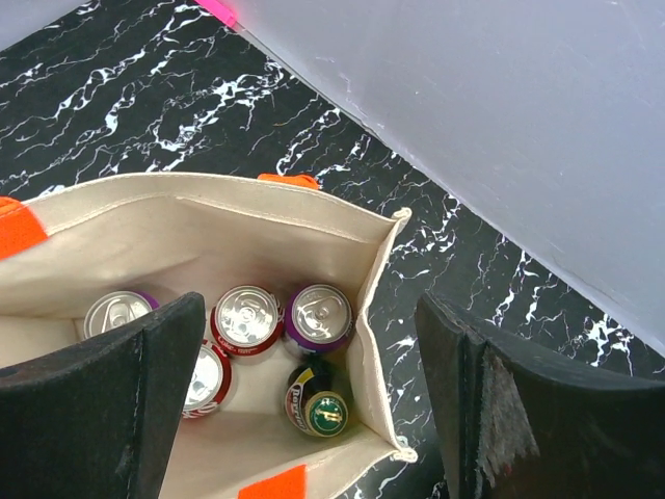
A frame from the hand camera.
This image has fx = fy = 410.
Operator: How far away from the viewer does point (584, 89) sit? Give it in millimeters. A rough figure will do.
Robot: 385
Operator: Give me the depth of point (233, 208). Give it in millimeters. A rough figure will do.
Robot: 270
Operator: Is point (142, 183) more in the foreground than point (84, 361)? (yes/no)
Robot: no
